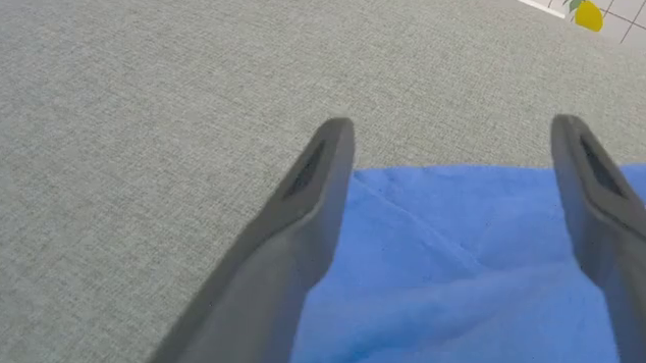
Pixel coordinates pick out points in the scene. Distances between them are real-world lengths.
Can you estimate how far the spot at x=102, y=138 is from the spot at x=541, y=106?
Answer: 0.229 meters
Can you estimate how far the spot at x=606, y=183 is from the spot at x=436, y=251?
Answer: 0.126 meters
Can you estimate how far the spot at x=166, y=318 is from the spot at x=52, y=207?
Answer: 0.069 meters
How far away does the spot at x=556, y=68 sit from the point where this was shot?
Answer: 0.311 meters
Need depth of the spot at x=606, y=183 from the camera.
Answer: 0.084 meters
